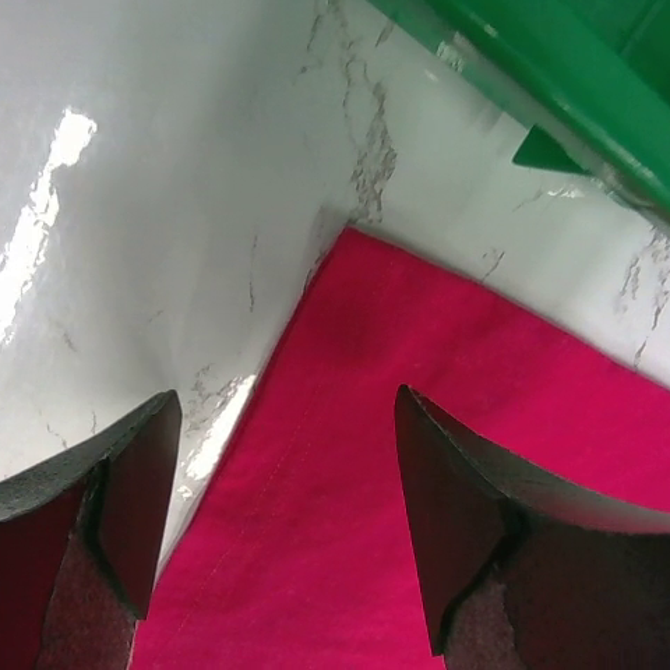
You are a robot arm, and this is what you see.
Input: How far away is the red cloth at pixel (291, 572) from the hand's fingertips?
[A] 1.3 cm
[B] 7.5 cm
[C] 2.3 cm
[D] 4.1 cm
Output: [B] 7.5 cm
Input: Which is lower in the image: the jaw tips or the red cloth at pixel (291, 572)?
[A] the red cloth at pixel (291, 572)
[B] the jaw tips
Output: [A] the red cloth at pixel (291, 572)
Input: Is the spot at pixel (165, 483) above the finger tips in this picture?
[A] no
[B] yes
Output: [A] no
